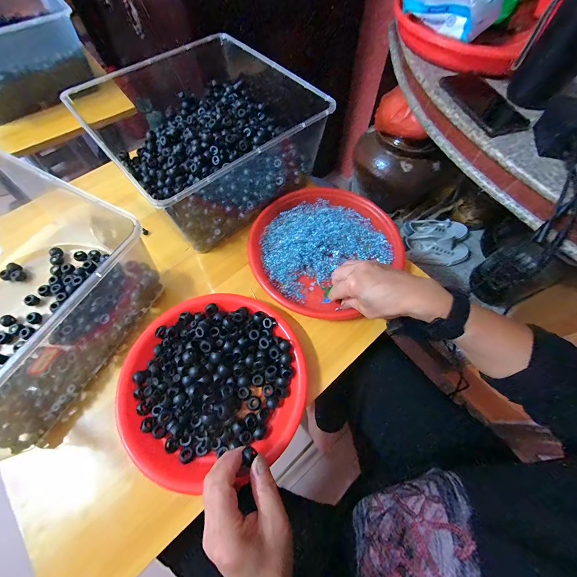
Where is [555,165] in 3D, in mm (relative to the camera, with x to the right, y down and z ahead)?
(414, -190, 413)

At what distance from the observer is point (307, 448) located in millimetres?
698

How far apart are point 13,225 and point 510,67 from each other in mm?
928

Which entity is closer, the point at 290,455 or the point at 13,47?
the point at 13,47

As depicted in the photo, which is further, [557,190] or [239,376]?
[557,190]

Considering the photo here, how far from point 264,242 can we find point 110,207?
21.6 cm

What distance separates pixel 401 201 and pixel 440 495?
936 mm

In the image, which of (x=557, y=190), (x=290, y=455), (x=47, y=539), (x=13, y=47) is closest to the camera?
(x=47, y=539)

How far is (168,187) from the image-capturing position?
0.452 meters

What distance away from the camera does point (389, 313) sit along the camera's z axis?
1.024ft

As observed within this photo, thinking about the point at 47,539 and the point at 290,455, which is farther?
the point at 290,455

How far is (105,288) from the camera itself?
0.405m

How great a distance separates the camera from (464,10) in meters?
0.465

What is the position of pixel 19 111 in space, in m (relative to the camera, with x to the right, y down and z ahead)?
(-0.604, -0.398, 0.600)

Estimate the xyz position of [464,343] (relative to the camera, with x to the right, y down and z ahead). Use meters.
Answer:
(0.202, 0.063, 0.308)

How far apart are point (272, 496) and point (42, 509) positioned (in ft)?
0.955

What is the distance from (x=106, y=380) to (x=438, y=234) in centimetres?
102.9

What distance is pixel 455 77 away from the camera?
0.542 metres

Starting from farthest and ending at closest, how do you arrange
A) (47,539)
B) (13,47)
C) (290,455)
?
(290,455) > (13,47) > (47,539)

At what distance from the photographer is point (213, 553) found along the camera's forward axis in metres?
0.209

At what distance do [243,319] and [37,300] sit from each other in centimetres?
33.0

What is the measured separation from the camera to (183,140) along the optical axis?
472 mm

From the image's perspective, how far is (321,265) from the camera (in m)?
0.423
